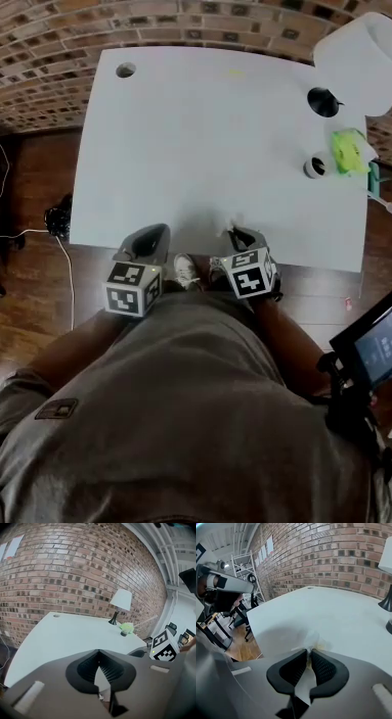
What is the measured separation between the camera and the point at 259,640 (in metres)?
0.178

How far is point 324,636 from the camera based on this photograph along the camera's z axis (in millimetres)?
137

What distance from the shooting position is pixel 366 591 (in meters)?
0.237

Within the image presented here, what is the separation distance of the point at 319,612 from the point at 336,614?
60 mm

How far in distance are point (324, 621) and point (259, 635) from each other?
205 millimetres

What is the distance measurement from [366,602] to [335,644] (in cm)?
33.8

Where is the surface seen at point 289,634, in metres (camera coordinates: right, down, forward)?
(-0.013, 0.036, 0.171)

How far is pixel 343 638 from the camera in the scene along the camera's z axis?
4.58 inches

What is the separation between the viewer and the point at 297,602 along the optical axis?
0.321 m

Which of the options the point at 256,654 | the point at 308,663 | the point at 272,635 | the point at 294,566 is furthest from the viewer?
the point at 256,654

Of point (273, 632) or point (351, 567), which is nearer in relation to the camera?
point (273, 632)

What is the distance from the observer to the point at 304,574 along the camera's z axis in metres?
0.567

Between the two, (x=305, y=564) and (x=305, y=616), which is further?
(x=305, y=564)

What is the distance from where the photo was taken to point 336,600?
255 millimetres

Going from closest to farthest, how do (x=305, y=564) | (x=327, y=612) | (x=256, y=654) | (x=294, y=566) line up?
(x=327, y=612) → (x=305, y=564) → (x=294, y=566) → (x=256, y=654)

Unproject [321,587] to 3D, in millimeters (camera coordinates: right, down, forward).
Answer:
(228, -297, 482)

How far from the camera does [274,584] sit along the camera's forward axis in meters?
1.141

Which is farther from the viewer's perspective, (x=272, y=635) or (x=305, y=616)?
(x=305, y=616)

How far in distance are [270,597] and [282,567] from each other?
1036 millimetres

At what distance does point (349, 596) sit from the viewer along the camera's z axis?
0.268 metres

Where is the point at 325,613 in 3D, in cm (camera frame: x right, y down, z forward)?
(10.9, -2.5, 20.0)

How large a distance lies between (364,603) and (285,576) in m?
0.944

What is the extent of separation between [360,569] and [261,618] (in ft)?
2.128
